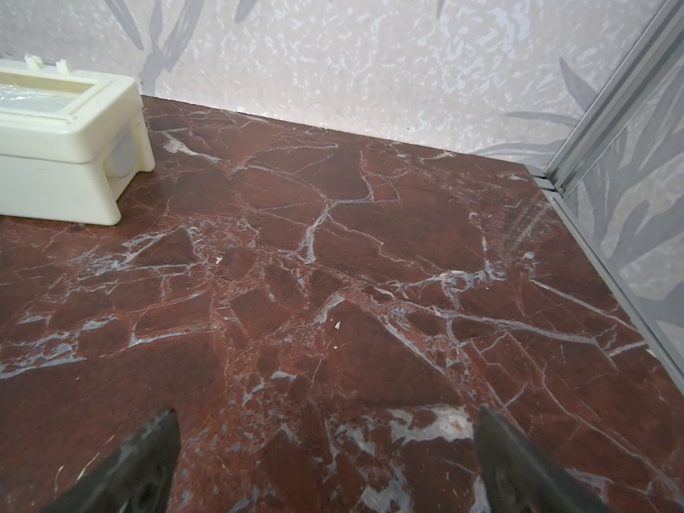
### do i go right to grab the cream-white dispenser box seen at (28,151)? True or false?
False

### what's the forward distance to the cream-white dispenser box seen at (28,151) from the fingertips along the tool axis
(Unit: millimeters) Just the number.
129

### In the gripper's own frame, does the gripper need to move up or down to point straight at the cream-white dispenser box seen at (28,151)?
up

